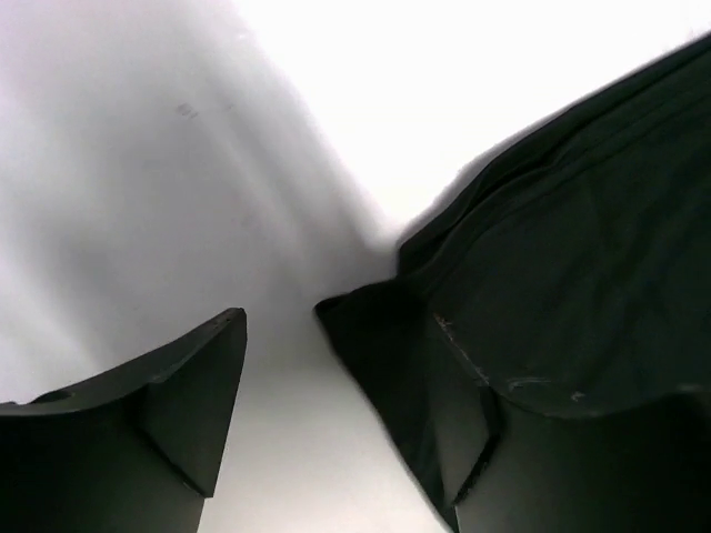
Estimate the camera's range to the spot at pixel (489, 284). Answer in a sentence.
In this image, the depth of the spot at pixel (489, 284) is roughly 170 millimeters.

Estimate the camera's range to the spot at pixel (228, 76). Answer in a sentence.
In this image, the depth of the spot at pixel (228, 76) is roughly 132 millimeters.

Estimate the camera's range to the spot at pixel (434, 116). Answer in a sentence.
In this image, the depth of the spot at pixel (434, 116) is roughly 140 millimeters.

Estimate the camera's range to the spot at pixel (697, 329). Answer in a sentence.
In this image, the depth of the spot at pixel (697, 329) is roughly 186 millimeters.

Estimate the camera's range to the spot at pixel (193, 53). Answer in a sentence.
In this image, the depth of the spot at pixel (193, 53) is roughly 129 millimeters.

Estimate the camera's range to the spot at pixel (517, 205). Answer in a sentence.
In this image, the depth of the spot at pixel (517, 205) is roughly 153 millimeters.

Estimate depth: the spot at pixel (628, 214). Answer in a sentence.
The range from the camera to the spot at pixel (628, 214) is 158 millimeters.

